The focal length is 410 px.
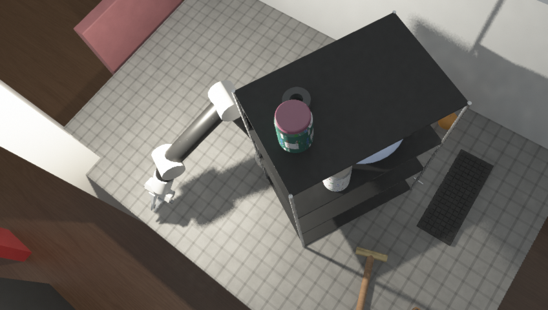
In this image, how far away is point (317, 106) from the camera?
3.180 feet

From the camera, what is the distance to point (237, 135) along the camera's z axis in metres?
1.719

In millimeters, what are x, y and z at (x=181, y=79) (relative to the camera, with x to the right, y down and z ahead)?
(-419, -346, 1856)

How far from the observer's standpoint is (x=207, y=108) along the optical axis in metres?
1.181

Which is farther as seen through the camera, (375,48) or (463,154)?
(463,154)

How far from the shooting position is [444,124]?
1580 millimetres

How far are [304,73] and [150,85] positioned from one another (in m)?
1.072

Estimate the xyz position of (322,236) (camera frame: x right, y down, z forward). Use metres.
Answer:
(0.182, 0.302, 1.520)

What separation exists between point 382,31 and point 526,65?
0.596 m

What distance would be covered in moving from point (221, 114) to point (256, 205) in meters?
0.562

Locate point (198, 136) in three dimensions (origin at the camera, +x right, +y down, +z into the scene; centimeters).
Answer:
(-22.4, -5.5, 121.4)

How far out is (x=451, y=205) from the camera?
1.496 m

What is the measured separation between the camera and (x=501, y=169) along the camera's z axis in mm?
1543

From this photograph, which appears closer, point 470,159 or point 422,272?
point 422,272

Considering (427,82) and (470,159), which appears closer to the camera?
(427,82)

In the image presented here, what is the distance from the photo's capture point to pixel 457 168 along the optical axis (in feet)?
5.073

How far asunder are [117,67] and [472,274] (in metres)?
1.816

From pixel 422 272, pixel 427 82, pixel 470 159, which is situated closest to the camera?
pixel 427 82

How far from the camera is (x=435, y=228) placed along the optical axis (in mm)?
1472

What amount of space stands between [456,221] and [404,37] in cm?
78.0

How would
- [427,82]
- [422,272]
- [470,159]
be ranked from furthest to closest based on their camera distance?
[470,159], [422,272], [427,82]

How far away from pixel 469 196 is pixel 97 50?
1706 millimetres

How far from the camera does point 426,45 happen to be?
1507mm
